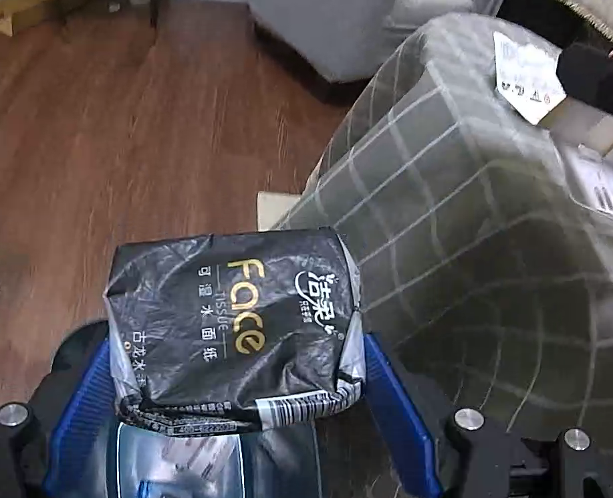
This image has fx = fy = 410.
- As seen in the photo, which lies farther from the camera: the crumpled black tissue packet @ (235,319) or the round desk @ (497,212)?
- The round desk.
- Estimate how far from the lens pixel (448,287) is. Roughly is fine. Say it as you would aloud.
- Two hundred twenty-five millimetres.
- distance camera pixel (29,215)
Roughly is fine. Say it as you would aloud.
- Six hundred sixty-four millimetres.
- what is distance between pixel (37,133) and the crumpled black tissue packet @ (235,319)
Roughly is fine. Say it as you would aloud.
- Nine hundred fifty-six millimetres.
- How much distance separates the camera from pixel (269,24)? Roughly is fine. Say it as you would aloud.
- One thousand seventy-four millimetres.
- Measure the straight-line distance from the round desk @ (497,212) to pixel (169,47). Roughly is fine. Say it as you would aloud.
- One thousand two hundred thirty millimetres.
- What distance separates pixel (55,29) from pixel (269,24)? Roughly is fine. Say it as you would aloud.
- Seven hundred sixty-three millimetres.
